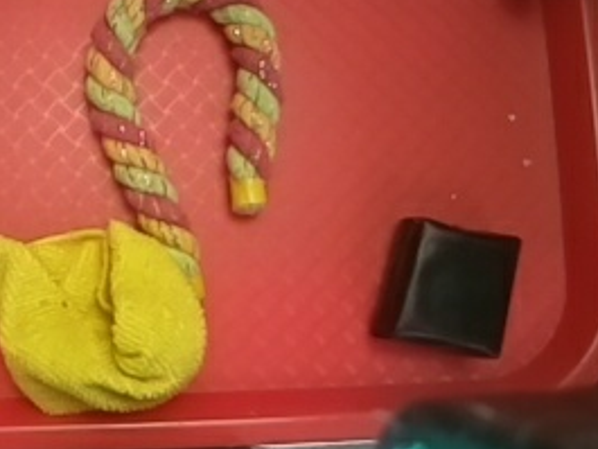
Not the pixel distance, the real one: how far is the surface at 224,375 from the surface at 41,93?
5.0 inches
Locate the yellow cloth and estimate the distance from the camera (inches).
84,312, 9.9 inches
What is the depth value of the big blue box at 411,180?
This image doesn't seem to have a big blue box in it.
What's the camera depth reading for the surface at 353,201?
11.8 inches
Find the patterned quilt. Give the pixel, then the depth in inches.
I can't tell, because I don't see any patterned quilt.
